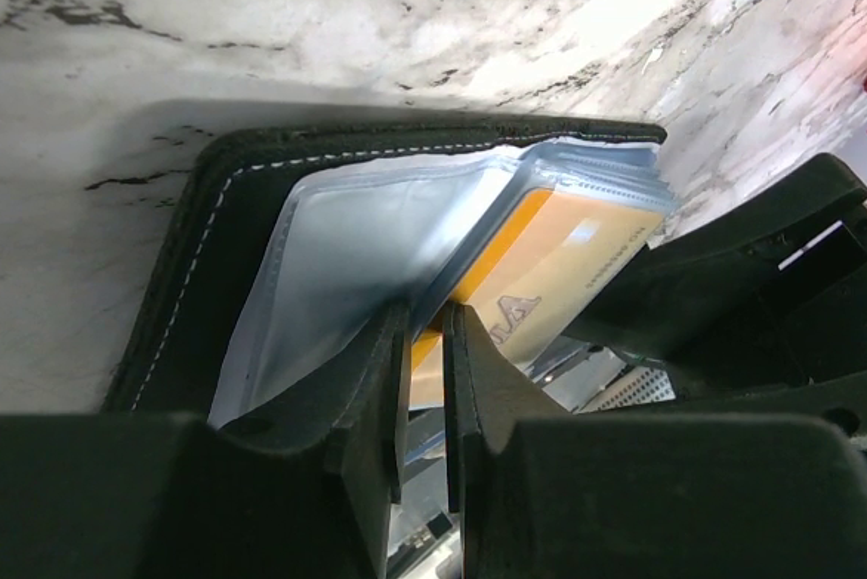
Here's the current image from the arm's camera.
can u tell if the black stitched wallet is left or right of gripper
Left

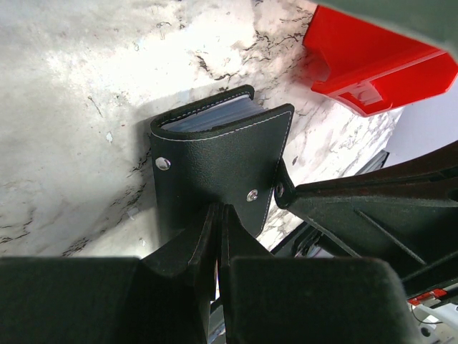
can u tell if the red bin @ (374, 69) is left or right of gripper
Right

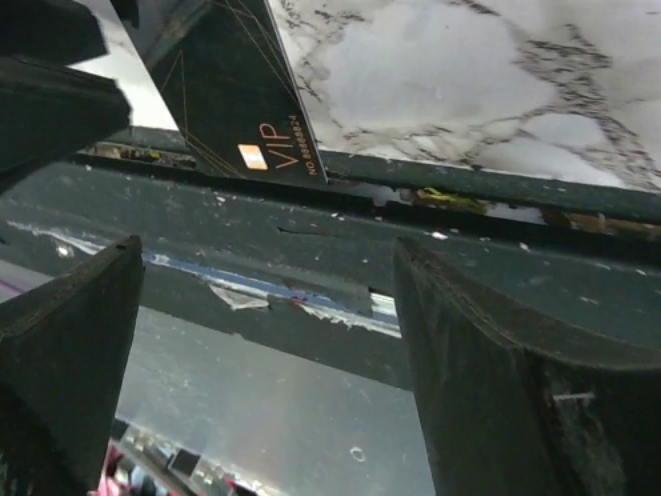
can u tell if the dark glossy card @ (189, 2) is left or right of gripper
Left

